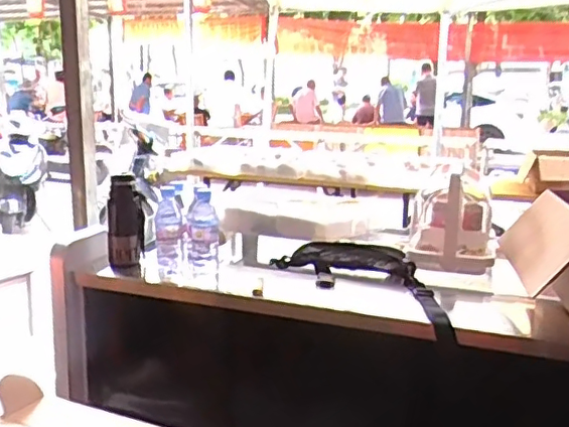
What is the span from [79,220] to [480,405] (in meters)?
2.066

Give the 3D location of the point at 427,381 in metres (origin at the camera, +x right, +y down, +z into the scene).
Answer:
(0.304, 0.357, 1.292)

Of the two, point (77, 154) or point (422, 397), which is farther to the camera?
point (77, 154)

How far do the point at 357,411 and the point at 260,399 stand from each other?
396 mm

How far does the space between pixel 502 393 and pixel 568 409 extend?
11.9cm

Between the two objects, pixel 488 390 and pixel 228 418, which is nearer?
pixel 488 390

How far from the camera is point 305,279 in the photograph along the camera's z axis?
1.295 meters

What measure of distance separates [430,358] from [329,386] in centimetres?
39.6

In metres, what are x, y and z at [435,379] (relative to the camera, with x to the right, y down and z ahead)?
(0.316, 0.347, 1.271)

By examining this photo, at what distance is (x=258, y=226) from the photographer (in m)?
1.631

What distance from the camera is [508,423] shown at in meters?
1.189

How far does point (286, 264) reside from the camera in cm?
142.4

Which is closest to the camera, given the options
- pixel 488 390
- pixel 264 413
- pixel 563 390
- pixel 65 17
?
pixel 563 390

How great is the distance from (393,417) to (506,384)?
37.0 cm

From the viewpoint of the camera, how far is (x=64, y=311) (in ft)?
4.447

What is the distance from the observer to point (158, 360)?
80.51 inches

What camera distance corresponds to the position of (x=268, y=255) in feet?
7.304

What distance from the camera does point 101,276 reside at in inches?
53.43

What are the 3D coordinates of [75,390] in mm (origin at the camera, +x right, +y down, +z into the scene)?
(-471, 397, 1364)

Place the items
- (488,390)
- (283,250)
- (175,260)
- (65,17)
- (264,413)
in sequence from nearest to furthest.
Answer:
(488,390), (175,260), (264,413), (283,250), (65,17)

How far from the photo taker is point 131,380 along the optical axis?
210.1cm

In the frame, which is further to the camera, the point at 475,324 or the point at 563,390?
the point at 475,324

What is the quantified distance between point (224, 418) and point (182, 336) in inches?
11.40
